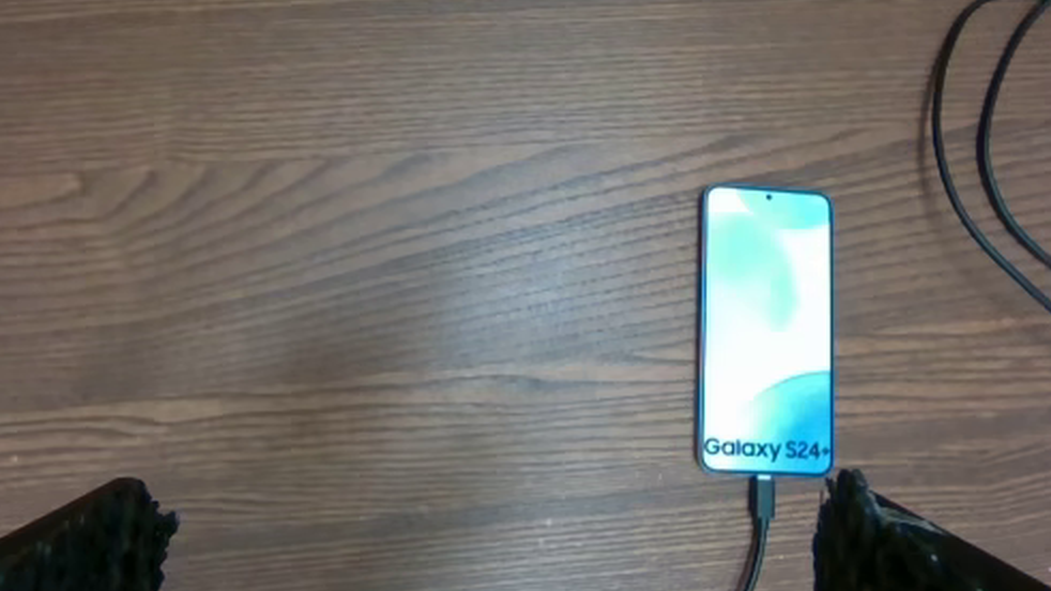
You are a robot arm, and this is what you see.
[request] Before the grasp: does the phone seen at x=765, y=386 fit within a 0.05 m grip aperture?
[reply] No
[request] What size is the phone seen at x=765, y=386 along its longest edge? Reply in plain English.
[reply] I'd guess 0.156 m.
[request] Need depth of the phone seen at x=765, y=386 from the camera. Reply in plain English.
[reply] I'd say 0.379 m.
